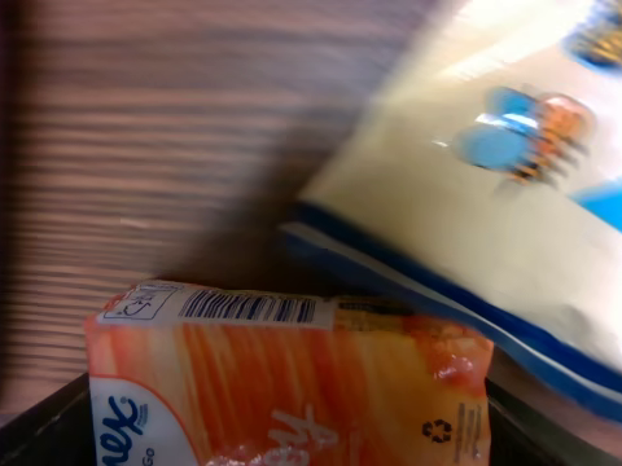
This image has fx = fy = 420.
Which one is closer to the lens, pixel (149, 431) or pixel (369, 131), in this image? Of pixel (149, 431) and pixel (369, 131), the lower depth value goes to pixel (149, 431).
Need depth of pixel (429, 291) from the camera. The camera is separated from pixel (429, 291) by 0.10m.
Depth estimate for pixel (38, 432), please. Along the camera's viewing axis, pixel (38, 432) is 0.06m out.
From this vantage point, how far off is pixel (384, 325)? Seen from the camera, pixel (384, 325) lies at a depth of 0.07m.
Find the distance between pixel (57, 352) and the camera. The z-distance from the camera to pixel (57, 352) is 0.11m.
